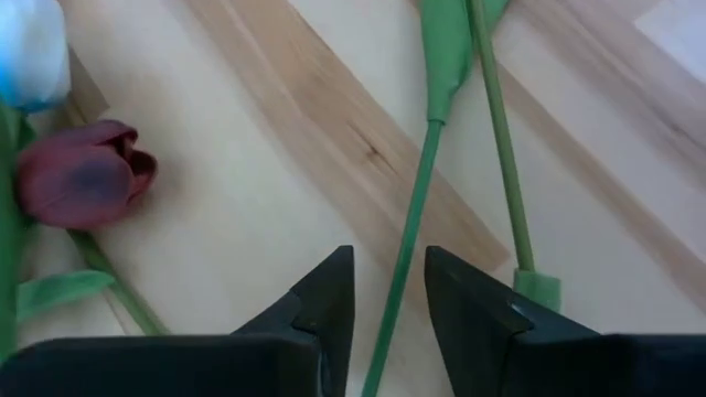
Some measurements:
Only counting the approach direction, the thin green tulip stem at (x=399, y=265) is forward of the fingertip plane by 1.2 cm.
